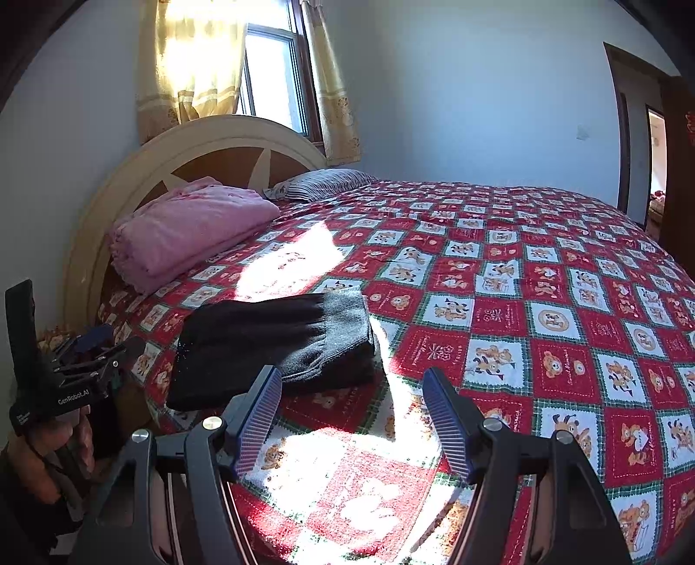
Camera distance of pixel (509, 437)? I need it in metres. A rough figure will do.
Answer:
0.06 metres
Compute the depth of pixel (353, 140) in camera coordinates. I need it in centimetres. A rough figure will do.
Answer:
172 centimetres
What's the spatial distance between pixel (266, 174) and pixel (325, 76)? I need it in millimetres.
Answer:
985 millimetres
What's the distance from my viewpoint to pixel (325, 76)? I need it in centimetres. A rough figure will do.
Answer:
144 centimetres
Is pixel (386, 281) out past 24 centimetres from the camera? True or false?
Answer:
True
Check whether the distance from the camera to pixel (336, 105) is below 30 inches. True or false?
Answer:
False
